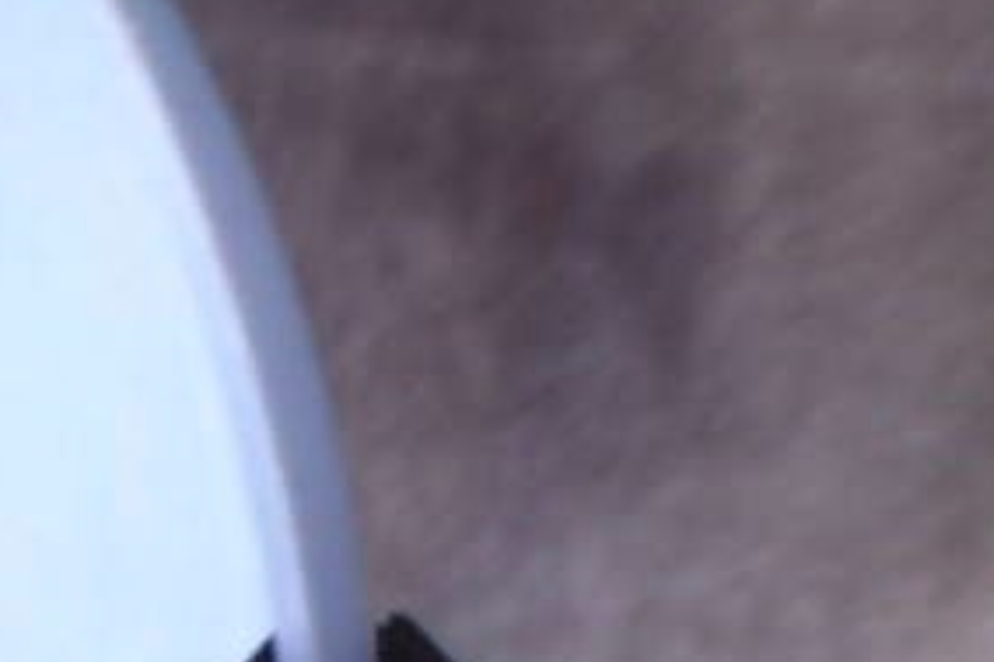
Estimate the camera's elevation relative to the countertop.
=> It's 0.183 m up.
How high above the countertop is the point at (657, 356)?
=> Its height is 0.000 m.
